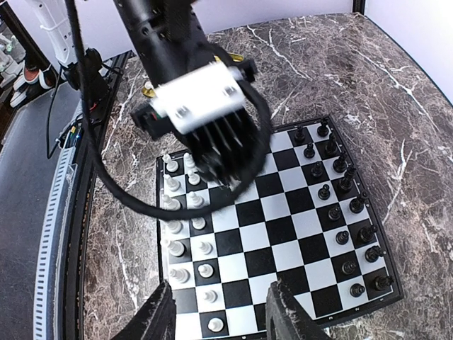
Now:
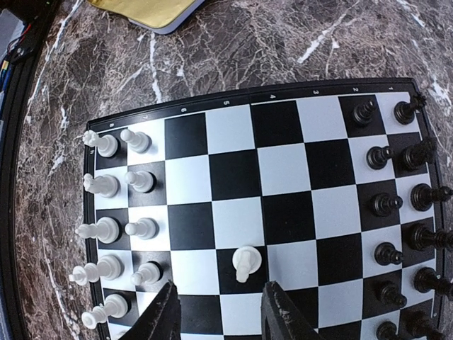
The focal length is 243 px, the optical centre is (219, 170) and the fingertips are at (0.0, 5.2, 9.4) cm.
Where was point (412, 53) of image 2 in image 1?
[333, 103]
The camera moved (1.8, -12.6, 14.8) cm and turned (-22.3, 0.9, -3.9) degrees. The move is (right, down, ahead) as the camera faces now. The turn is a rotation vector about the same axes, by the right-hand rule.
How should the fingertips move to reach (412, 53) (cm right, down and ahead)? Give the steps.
Match in image 1: (333, 103)
Lens distortion: too large to triangulate
Depth by eye ≈ 16.2 cm
Right of the camera ≈ 18.3 cm
Down from the camera ≈ -11.2 cm
Offset = (right, down, depth) - fingertips = (18.3, -11.2, 16.2) - (0.0, 5.2, 9.4) = (18.3, -16.4, 6.8) cm
If I closed now, would that point be between the fingertips? no
